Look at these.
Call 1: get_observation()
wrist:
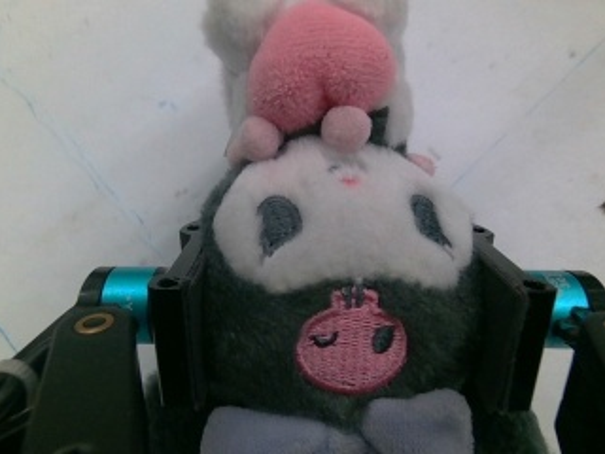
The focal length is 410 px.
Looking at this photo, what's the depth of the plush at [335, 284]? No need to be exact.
0.06 meters
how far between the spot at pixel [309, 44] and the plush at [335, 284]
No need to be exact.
0.04 meters
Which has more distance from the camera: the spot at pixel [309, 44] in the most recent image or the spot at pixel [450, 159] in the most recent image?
The spot at pixel [450, 159] in the most recent image
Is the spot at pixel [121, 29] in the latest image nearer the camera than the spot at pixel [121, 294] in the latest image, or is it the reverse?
The spot at pixel [121, 294] in the latest image
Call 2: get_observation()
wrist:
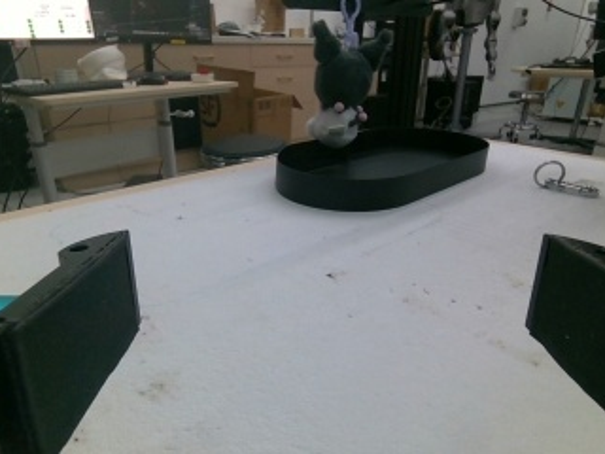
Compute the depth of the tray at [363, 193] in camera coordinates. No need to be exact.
0.36 meters
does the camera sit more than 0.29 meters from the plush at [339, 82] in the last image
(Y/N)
Y
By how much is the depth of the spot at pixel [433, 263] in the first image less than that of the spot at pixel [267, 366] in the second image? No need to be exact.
0.13 meters
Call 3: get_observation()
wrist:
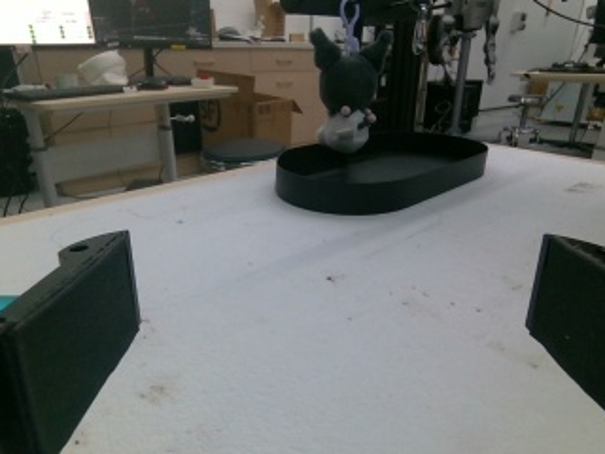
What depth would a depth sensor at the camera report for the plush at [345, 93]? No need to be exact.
0.45 meters
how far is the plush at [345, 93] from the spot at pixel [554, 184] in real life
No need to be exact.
0.26 meters
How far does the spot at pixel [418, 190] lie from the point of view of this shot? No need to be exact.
0.39 meters
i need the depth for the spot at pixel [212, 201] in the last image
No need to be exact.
0.40 meters
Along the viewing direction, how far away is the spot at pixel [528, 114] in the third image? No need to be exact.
3.74 meters
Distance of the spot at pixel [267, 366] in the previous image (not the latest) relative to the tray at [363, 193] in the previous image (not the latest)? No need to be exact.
0.21 meters
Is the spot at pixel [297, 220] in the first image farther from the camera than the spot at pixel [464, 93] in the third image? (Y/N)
N
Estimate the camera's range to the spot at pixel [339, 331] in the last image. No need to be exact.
0.21 meters
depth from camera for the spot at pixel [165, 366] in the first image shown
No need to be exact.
0.07 meters
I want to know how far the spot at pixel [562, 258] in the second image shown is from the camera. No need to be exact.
0.09 meters
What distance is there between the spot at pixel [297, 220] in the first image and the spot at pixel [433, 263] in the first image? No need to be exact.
0.02 meters
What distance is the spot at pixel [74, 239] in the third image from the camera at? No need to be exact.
0.32 meters
